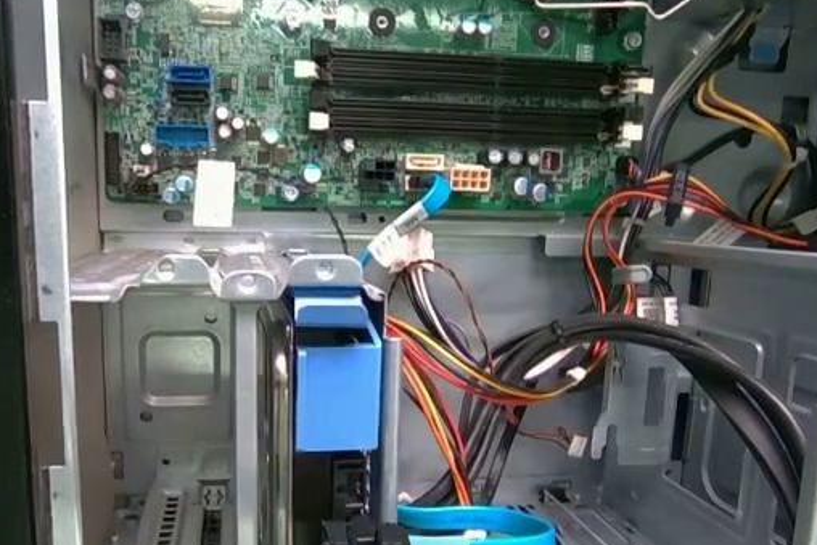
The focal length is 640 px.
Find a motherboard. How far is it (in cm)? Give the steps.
Position in the image: (340, 57)
Opposite edges: (98, 61), (639, 61)
Size in the image = 639 - 98 = 541 px
Physical size ~ 23.9 cm
Distance from the camera = focal length * physical size / size in the image = 640 * 23.9 / 541 = 28.3 cm
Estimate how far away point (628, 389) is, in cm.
27.4
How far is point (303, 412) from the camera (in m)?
0.151
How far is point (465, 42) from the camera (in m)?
0.282
